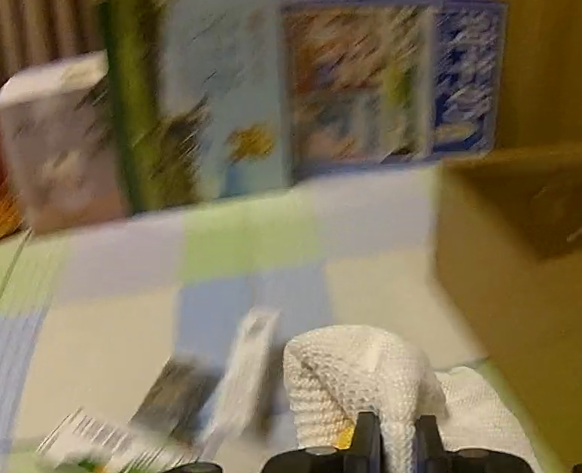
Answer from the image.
### Range to the spot at pixel [277, 178]?
698 mm

### Range to the spot at pixel [171, 155]?
651 mm

### Range to the spot at pixel [577, 405]?
303 mm

### Range to the spot at pixel [563, 196]?
507 mm

### Range to the spot at pixel [354, 199]?
683 mm

### Range to the spot at pixel [123, 361]?
479 mm

### Let me know the depth of the spot at pixel [359, 99].
696 mm

### Quick check: how far is the spot at pixel [354, 199] from the spot at pixel [563, 196]?
258 mm

